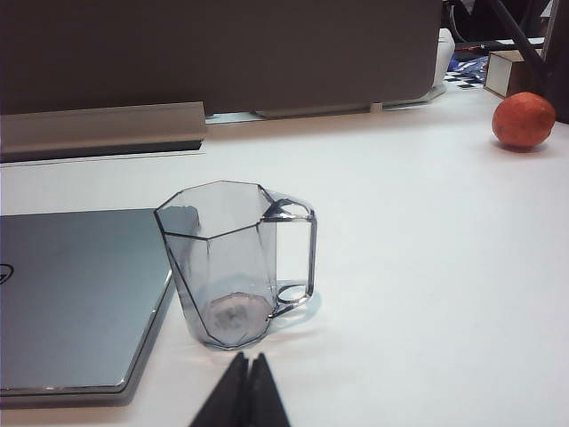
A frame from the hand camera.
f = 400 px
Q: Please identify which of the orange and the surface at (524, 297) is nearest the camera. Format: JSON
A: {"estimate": "surface at (524, 297)"}
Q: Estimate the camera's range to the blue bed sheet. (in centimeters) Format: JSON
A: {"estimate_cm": null}
